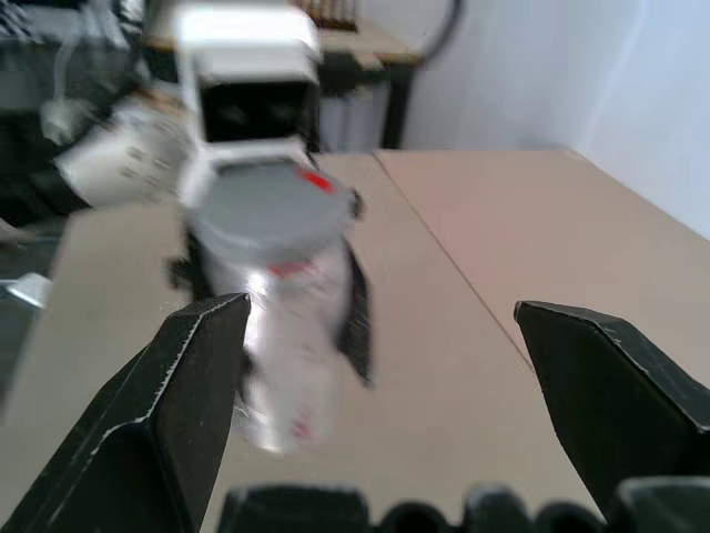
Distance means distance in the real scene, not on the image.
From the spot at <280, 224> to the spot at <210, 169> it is 5 centimetres.
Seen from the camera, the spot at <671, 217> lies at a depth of 68 centimetres.
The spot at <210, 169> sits 16 centimetres from the camera.
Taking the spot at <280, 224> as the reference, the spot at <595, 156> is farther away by 66 centimetres.
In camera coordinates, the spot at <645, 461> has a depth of 6 centimetres.
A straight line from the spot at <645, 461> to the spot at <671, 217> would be 78 centimetres long.
